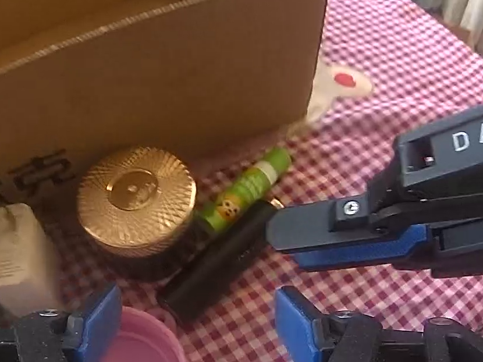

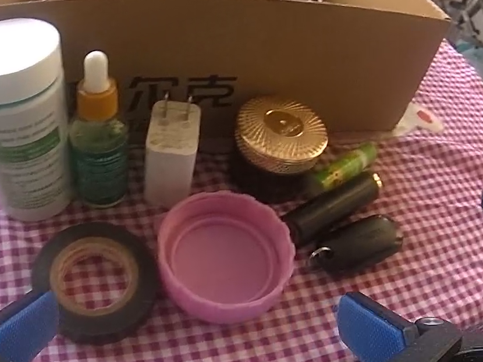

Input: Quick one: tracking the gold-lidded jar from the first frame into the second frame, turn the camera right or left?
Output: right
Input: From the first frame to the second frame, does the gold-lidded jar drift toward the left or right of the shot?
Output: right
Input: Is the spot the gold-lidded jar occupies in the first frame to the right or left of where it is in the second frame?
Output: left
